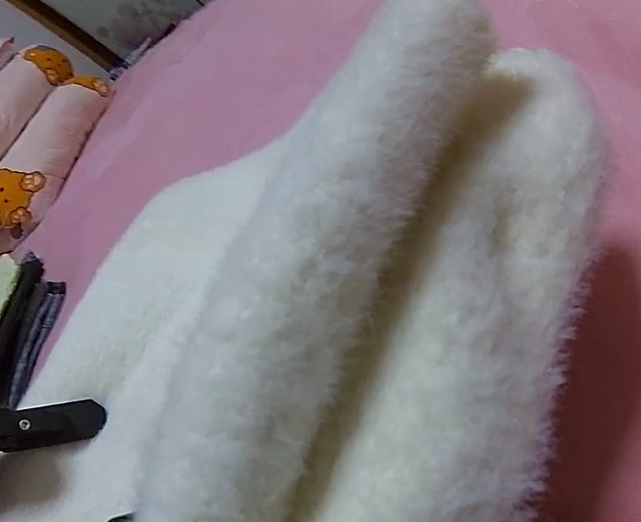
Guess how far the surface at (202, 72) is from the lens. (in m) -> 0.84 m
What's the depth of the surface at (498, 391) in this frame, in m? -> 0.07 m
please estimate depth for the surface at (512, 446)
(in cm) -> 7 cm
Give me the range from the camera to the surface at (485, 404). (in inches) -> 3 in
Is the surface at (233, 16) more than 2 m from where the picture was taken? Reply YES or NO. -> NO
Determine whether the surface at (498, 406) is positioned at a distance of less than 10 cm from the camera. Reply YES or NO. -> YES
